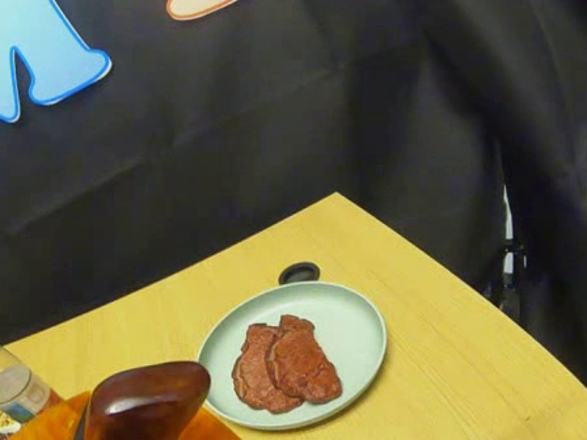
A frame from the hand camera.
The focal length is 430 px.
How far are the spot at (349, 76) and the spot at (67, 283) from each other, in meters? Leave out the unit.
0.656
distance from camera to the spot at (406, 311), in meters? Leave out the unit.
0.456
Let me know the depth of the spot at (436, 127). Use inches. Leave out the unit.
29.4
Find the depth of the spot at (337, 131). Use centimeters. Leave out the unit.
75.0
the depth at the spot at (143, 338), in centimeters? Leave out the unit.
53.1
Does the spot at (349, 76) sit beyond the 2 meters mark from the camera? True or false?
false
